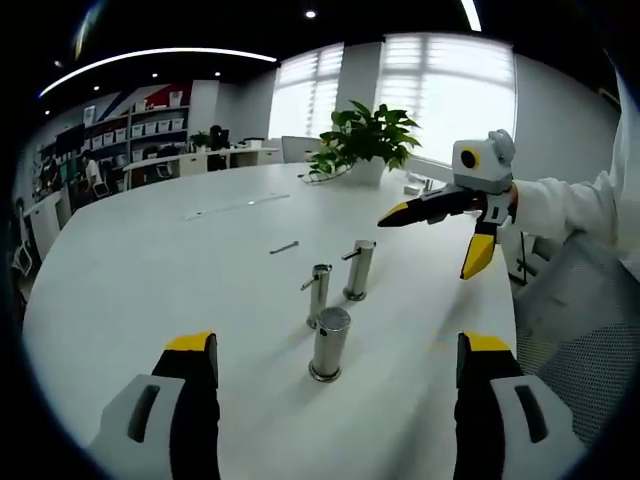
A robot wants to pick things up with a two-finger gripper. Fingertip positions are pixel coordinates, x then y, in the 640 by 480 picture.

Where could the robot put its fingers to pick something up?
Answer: [[298, 341], [359, 353]]

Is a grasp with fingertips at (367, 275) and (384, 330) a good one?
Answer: No

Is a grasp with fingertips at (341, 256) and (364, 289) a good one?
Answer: Yes

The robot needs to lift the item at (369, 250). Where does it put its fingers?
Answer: [[345, 264], [372, 276]]

